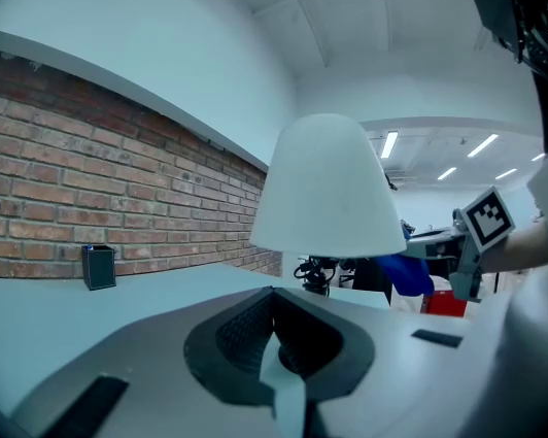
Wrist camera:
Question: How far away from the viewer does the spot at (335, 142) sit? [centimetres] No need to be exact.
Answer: Somewhere near 15 cm.

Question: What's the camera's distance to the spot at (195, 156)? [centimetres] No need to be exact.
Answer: 72 cm, roughly.

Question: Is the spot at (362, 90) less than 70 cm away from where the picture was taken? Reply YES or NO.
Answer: NO.

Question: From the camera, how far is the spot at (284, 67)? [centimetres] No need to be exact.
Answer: Roughly 146 cm.

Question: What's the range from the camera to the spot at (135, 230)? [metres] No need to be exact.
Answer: That's 0.49 m.

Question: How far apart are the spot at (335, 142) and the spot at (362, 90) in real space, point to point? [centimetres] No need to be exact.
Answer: roughly 215 cm

